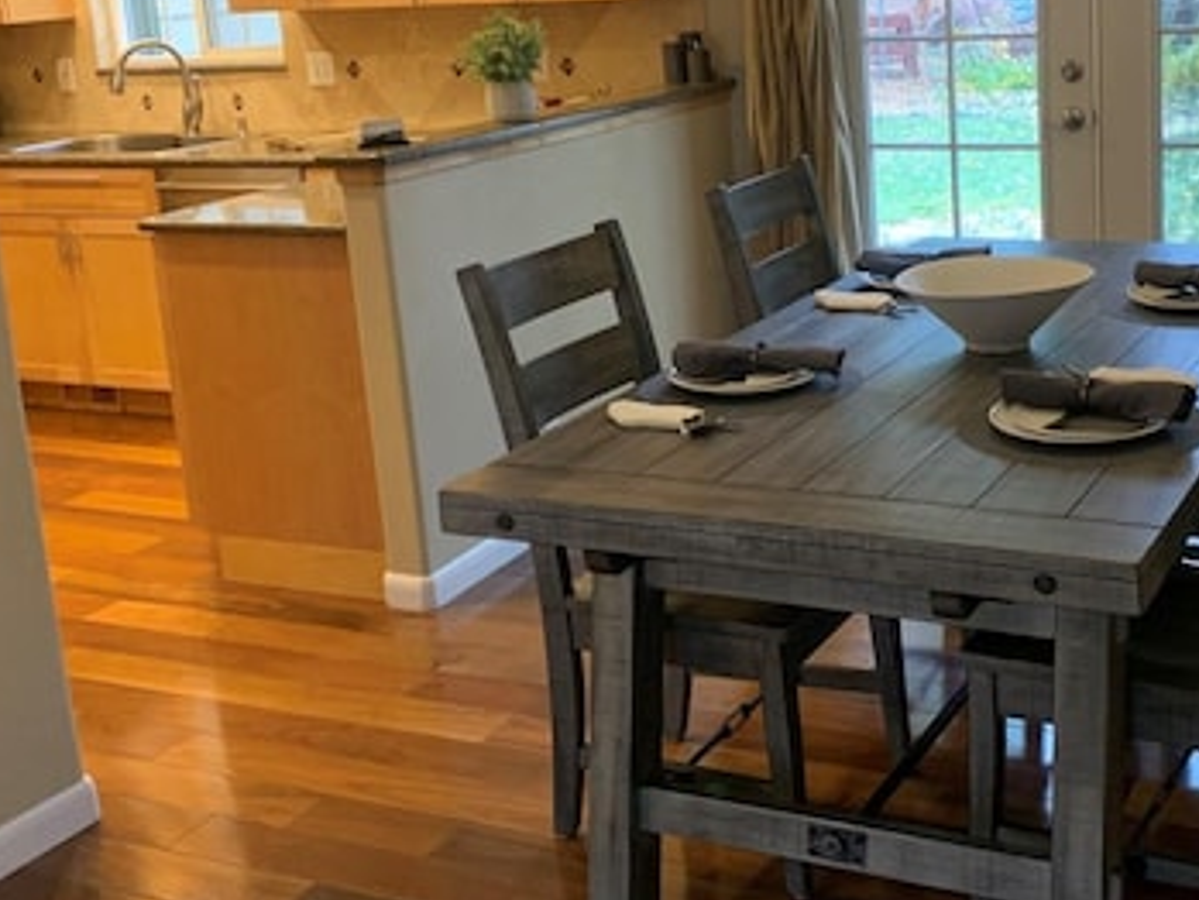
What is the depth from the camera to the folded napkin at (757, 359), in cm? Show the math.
Edges: (670, 361), (842, 366)
Physical size across the line of sight ≈ 28.3 cm
Apparent size = sqrt((842 - 670)^2 + (366 - 361)^2) = 172 px
Focal length ≈ 1630 px
Depth = focal length * physical size / apparent size = 1630 * 28.3 / 172 = 268.2 cm
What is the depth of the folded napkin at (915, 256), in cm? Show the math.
Edges: (856, 258), (987, 254)
Physical size across the line of sight ≈ 27.4 cm
Apparent size = sqrt((987 - 856)^2 + (258 - 254)^2) = 131 px
Depth = focal length * physical size / apparent size = 1630 * 27.4 / 131 = 340.9 cm
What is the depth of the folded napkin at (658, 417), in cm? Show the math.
Edges: (605, 410), (710, 422)
Physical size across the line of sight ≈ 16.3 cm
Apparent size = sqrt((710 - 605)^2 + (422 - 410)^2) = 106 px
Depth = focal length * physical size / apparent size = 1630 * 16.3 / 106 = 250.7 cm
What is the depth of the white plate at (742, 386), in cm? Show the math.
Edges: (668, 382), (813, 383)
Physical size across the line of sight ≈ 23.5 cm
Apparent size = sqrt((813 - 668)^2 + (383 - 382)^2) = 145 px
Depth = focal length * physical size / apparent size = 1630 * 23.5 / 145 = 264.2 cm
